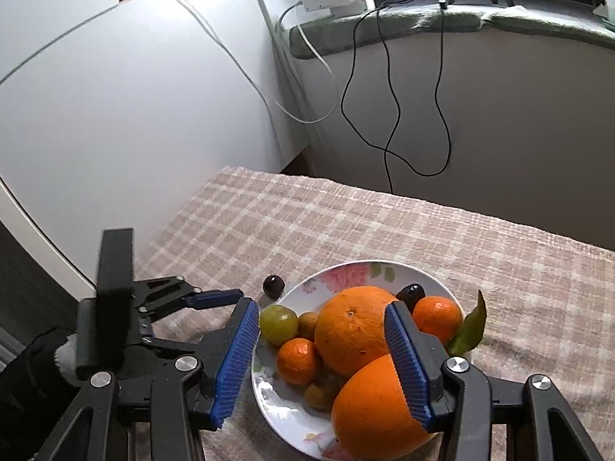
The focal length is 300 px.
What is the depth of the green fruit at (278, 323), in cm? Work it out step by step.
True size ≈ 3.3 cm
Edge pixels: (267, 306), (288, 340)
Size in the image = √((288 − 267)² + (340 − 306)²) = 40 px
Depth = focal length × true size / size in the image = 300 × 3.3 / 40 = 24.8 cm
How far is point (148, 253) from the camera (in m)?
0.441
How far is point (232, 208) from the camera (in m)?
0.452
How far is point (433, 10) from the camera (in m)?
0.382
